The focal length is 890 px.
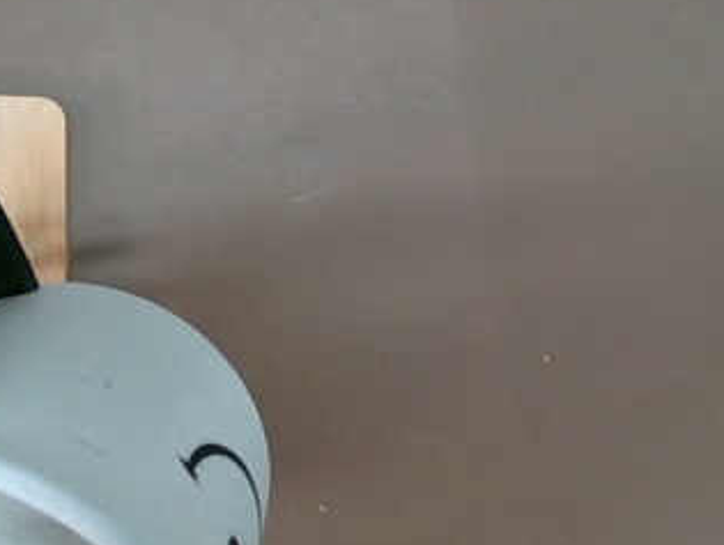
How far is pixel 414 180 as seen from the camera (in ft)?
1.615

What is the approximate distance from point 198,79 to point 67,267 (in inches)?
4.73

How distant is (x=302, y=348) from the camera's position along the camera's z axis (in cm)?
49.2

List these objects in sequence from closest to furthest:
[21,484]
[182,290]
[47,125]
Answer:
1. [21,484]
2. [47,125]
3. [182,290]

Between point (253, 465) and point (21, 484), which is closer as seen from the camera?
point (21, 484)

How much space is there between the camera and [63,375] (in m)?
0.136

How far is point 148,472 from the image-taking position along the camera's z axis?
133 mm

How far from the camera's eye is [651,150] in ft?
1.696

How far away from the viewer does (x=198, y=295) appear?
1.564 feet

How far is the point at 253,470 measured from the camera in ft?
0.560

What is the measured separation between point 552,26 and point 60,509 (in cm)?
43.9

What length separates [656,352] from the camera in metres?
0.533

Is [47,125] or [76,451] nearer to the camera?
[76,451]

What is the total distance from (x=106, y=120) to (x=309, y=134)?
4.19 inches

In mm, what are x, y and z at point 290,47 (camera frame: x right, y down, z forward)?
(-38, -119, 470)

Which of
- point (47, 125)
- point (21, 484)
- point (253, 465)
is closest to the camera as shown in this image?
point (21, 484)

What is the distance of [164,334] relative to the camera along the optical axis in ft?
0.547

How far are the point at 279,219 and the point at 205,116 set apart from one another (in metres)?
0.067

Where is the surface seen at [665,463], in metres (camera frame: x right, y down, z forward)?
(0.179, 0.114, 0.543)

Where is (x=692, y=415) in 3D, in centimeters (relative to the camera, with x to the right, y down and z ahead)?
(19.5, 8.5, 54.3)

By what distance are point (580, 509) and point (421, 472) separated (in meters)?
0.101

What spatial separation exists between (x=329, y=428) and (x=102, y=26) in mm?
248

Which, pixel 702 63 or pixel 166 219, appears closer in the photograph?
pixel 166 219
